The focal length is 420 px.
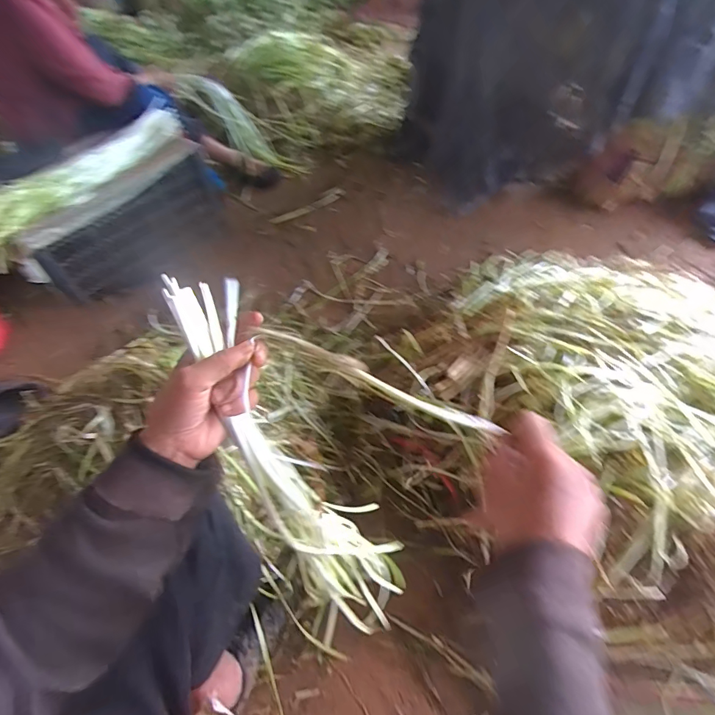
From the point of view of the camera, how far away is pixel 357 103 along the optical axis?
187.6 cm

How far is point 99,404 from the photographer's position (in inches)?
27.95

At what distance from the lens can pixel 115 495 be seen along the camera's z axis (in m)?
0.329

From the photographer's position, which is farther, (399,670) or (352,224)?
(352,224)

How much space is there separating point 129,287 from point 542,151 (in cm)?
126.6

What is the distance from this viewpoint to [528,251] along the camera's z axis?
1.210 meters

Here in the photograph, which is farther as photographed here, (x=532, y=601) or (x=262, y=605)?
(x=262, y=605)

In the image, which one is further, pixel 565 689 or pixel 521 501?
pixel 521 501

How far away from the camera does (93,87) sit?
120.1cm

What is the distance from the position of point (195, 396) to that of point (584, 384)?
1.887ft

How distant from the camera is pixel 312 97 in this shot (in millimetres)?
1722

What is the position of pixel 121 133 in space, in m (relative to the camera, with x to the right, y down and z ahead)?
(-0.596, -0.566, 1.068)

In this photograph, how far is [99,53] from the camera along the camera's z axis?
1.458m

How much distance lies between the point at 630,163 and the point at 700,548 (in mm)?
1057

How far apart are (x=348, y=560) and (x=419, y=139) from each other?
143.7cm

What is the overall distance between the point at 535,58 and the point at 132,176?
45.76 inches

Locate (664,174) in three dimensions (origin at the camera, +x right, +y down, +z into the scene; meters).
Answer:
(0.889, -0.530, 1.226)

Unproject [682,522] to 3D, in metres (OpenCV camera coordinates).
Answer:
(0.474, 0.241, 0.617)

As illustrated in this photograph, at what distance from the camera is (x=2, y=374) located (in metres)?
1.118

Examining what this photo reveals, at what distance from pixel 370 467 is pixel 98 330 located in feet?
2.897

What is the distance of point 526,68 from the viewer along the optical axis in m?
1.209

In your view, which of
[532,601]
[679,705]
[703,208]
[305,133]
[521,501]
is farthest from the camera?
[305,133]

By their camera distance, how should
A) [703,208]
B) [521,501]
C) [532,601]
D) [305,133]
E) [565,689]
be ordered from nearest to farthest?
[565,689] < [532,601] < [521,501] < [703,208] < [305,133]
